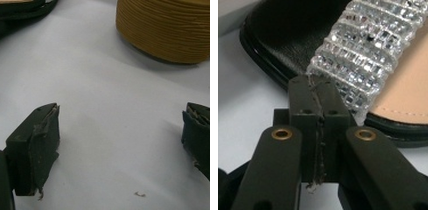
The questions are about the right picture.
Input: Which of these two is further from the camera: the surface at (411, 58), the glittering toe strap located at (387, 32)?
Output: The more distant is the surface at (411, 58).
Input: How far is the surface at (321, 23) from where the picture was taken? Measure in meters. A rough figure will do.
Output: Maybe 0.12 metres.
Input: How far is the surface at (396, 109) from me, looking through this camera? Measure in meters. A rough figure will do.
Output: Looks like 0.10 metres.
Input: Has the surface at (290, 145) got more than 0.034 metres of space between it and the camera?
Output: yes
